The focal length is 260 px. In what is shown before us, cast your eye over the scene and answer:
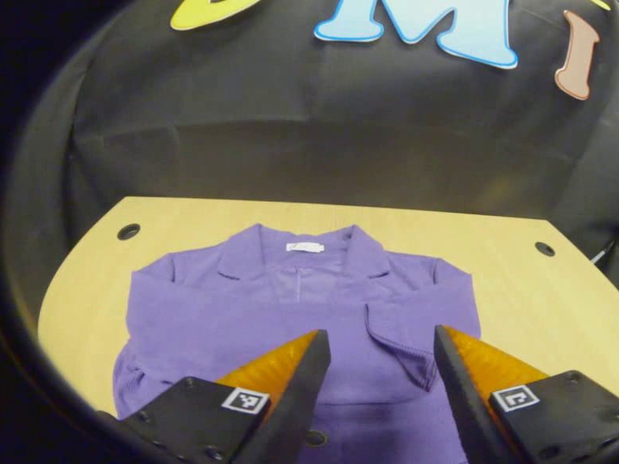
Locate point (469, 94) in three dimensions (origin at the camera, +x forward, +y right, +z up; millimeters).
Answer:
(330, 270, 294)

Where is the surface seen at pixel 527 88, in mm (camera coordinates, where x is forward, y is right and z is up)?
(274, 394, 332)

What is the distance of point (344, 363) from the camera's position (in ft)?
0.652

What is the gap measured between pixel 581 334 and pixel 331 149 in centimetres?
55.8

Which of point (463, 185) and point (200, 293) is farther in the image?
point (463, 185)

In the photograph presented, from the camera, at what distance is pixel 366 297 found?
0.275 m

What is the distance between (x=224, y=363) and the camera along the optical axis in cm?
20.0

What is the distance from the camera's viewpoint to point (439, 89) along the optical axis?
1.112 feet

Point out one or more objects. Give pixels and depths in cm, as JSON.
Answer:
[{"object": "pale wooden tabletop", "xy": [571, 307], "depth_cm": 20.4}, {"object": "sleeve", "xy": [394, 327], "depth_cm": 23.0}, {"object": "collar", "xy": [303, 253], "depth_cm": 36.0}, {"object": "garment", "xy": [270, 317], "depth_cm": 24.9}]

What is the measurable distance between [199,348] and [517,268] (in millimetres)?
456

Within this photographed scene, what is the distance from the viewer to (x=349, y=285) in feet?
0.959

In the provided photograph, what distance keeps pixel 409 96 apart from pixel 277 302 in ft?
1.382

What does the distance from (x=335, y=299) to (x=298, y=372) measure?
0.181 meters

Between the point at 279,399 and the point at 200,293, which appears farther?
the point at 200,293

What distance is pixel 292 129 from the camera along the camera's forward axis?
0.449 meters

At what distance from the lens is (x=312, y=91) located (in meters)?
0.392

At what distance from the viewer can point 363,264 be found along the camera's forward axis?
1.056 ft

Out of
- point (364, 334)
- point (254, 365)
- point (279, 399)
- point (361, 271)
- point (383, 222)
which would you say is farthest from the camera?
point (383, 222)
